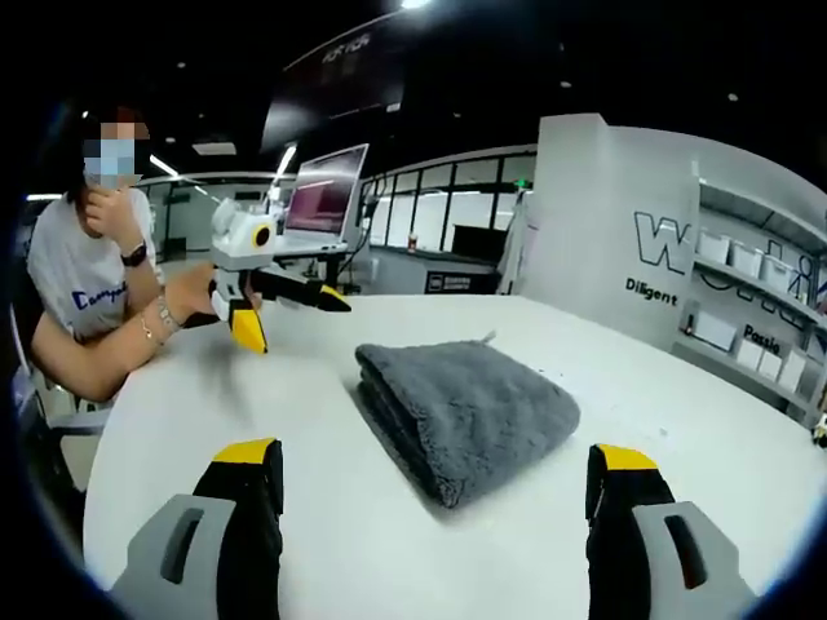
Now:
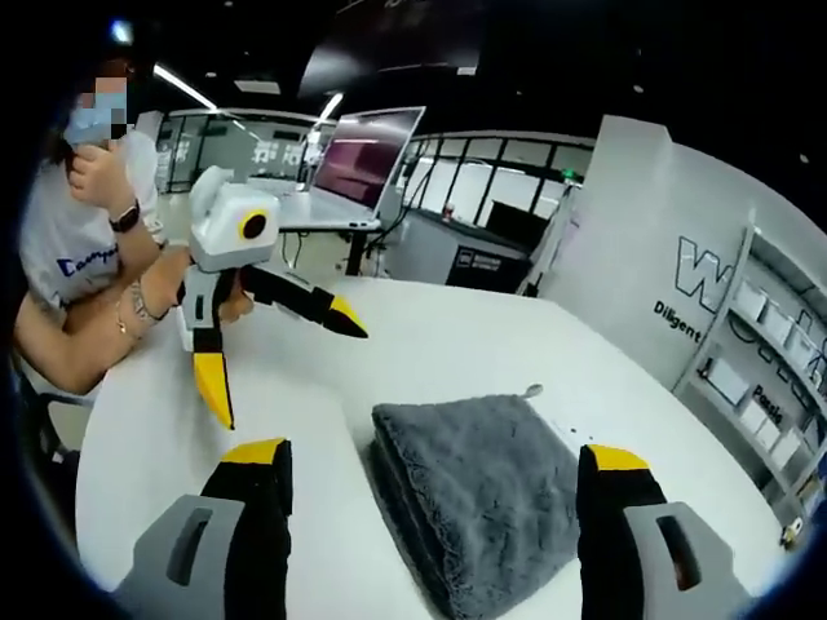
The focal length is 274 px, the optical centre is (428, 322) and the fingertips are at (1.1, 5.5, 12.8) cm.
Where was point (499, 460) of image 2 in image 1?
[460, 367]
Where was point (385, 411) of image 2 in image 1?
[366, 349]
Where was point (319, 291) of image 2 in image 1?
[312, 282]
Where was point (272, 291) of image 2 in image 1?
[275, 288]
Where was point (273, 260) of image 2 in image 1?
[273, 266]
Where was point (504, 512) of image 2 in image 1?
[467, 398]
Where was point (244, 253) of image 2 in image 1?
[256, 257]
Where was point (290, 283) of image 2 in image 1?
[289, 279]
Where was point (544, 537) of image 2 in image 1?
[511, 418]
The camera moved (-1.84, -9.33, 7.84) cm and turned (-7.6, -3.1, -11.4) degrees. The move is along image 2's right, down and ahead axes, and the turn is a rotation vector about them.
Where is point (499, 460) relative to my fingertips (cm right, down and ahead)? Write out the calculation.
In image 1: (460, 367)
Lens distortion: too large to triangulate
Depth ≈ 19.4 cm
Right of the camera ≈ 5.7 cm
Down from the camera ≈ 11.1 cm
Offset = (right, down, depth) - fingertips = (5.7, 11.1, 19.4) - (1.1, 5.5, 12.8) = (4.6, 5.6, 6.6) cm
If I closed now, would that point be between the fingertips? no
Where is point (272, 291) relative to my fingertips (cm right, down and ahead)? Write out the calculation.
In image 1: (275, 288)
Lens distortion: too large to triangulate
Depth ≈ 23.3 cm
Right of the camera ≈ -15.2 cm
Down from the camera ≈ -3.0 cm
Offset = (right, down, depth) - fingertips = (-15.2, -3.0, 23.3) - (1.1, 5.5, 12.8) = (-16.3, -8.5, 10.5) cm
If I closed now, would that point be between the fingertips? no
